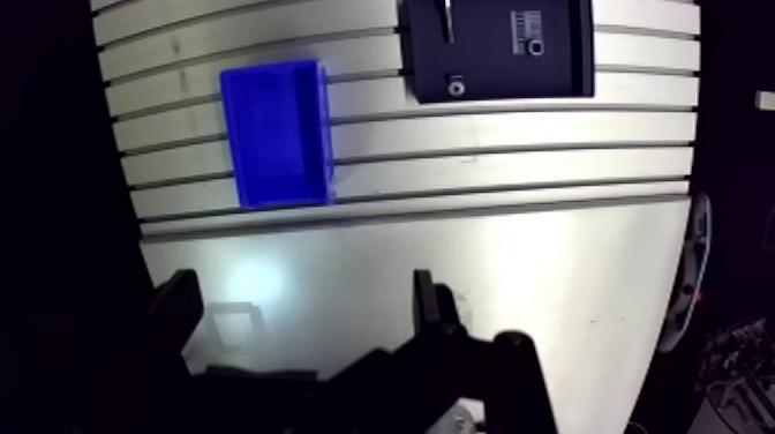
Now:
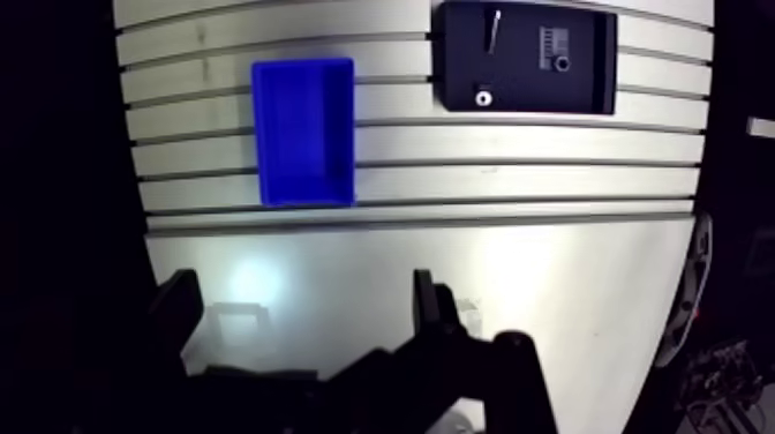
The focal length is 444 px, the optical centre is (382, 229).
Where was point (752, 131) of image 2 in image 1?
[761, 104]
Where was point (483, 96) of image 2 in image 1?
[456, 86]
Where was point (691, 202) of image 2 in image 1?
[686, 182]
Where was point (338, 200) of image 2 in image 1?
[316, 198]
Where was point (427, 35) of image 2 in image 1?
[395, 28]
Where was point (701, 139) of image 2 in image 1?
[693, 116]
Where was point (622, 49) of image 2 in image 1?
[599, 28]
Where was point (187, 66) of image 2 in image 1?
[165, 77]
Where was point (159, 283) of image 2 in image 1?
[156, 285]
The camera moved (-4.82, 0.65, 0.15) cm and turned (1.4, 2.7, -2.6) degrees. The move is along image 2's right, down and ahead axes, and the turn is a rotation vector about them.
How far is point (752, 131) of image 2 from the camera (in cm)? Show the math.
Match in image 1: (761, 104)
Lens distortion: too large to triangulate
Depth ≈ 139.3 cm
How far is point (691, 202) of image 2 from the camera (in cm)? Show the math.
Match in image 1: (686, 182)
Lens distortion: too large to triangulate
Depth ≈ 54.4 cm
